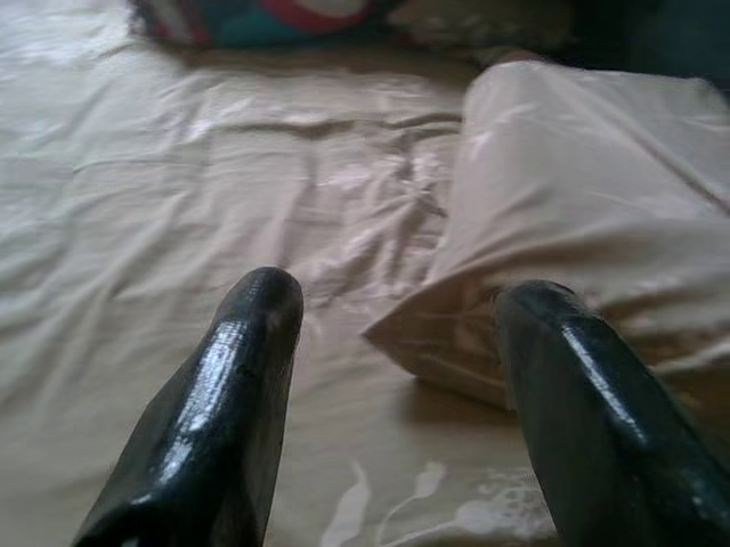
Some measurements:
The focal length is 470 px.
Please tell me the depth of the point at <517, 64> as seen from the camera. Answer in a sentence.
From the lens, the point at <517, 64> is about 733mm away.
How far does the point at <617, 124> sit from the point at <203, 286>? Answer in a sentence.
The estimated distance from the point at <617, 124> to the point at <203, 286> is 533mm.
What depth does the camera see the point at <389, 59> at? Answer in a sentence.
The distance between the lens and the point at <389, 59> is 909mm.
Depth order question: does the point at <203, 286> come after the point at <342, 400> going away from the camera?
Yes
